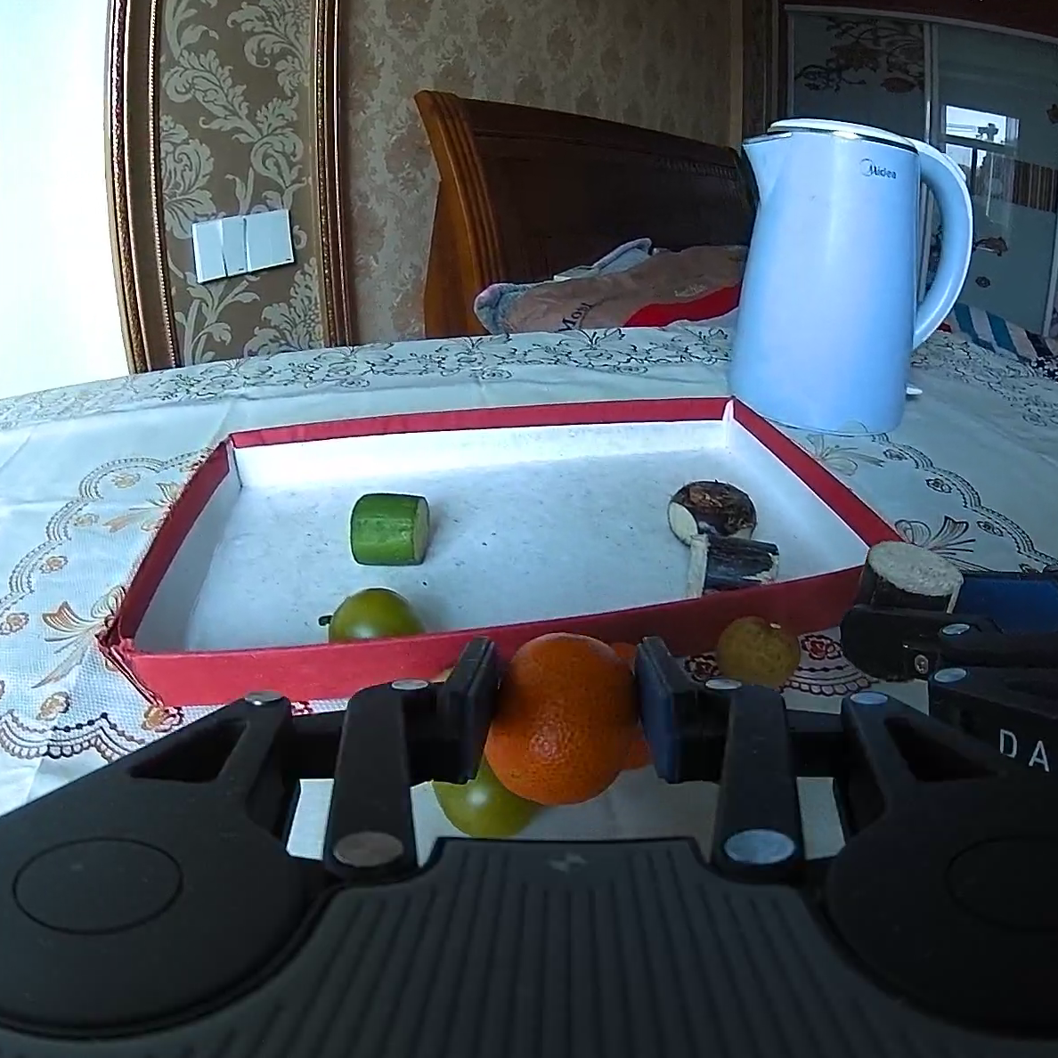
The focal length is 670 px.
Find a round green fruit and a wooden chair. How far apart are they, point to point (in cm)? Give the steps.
Round green fruit: at (373, 615), depth ~ 22.7 cm
Wooden chair: at (573, 193), depth ~ 149.1 cm
Gap in the image plane ~ 76.4 cm
Depth gap = 149.1 - 22.7 = 126.4 cm
Distance = sqrt(gap in the image plane**2 + depth gap**2) = sqrt(76.4**2 + 126.4**2) = 147.7 cm
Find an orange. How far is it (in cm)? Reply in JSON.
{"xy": [558, 733], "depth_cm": 12.9}
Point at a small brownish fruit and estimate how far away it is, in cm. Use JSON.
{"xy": [757, 651], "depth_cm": 23.0}
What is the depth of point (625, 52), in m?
1.698
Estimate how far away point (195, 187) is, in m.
0.786
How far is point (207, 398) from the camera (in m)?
0.528
